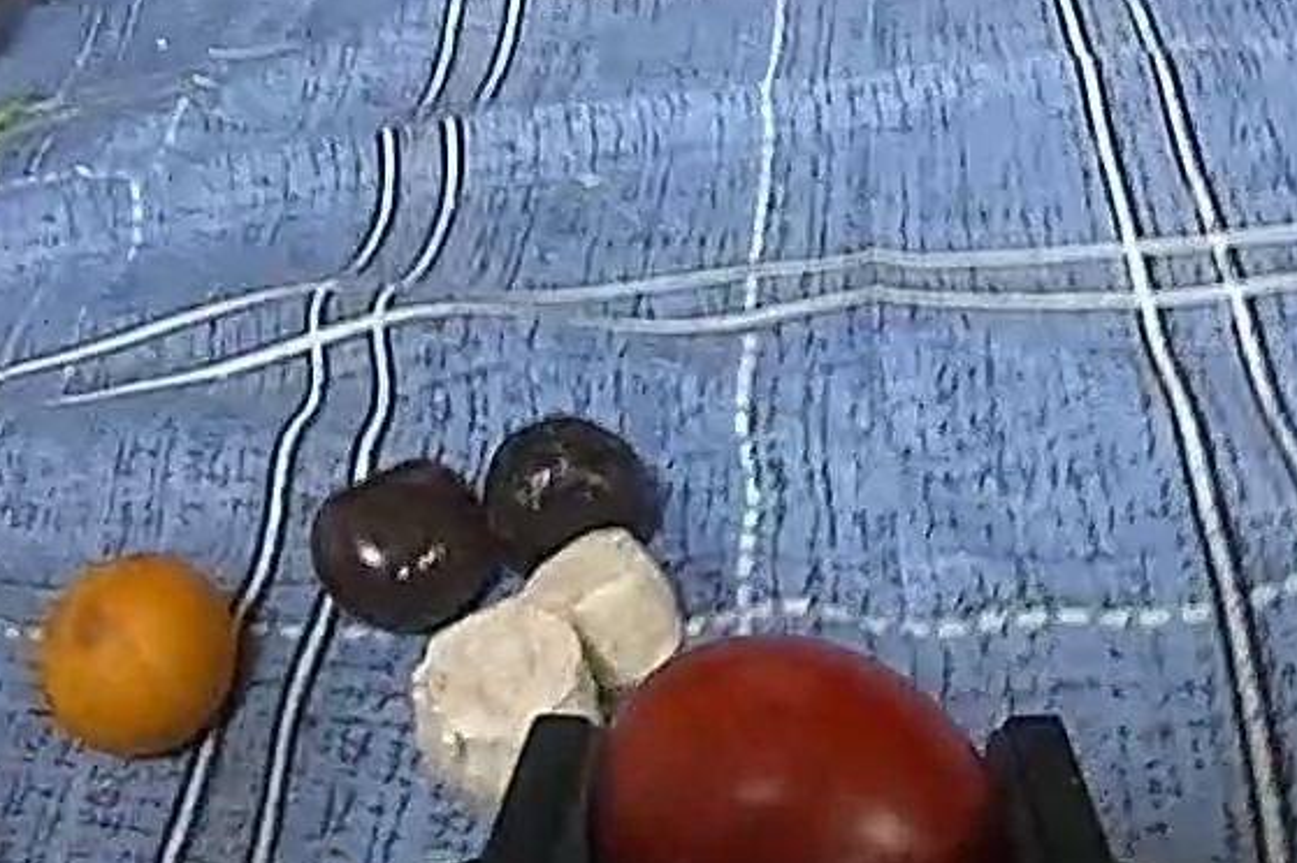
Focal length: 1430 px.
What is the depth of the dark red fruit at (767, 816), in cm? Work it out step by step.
Actual span ≈ 3.1 cm
Opposite edges: (592, 816), (994, 816)
Span in the image = 994 − 592 = 402 px
Depth = focal length × actual span / span in the image = 1430 × 3.1 / 402 = 11.0 cm
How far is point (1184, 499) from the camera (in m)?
0.203
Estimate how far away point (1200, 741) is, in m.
0.173
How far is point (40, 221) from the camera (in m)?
0.330
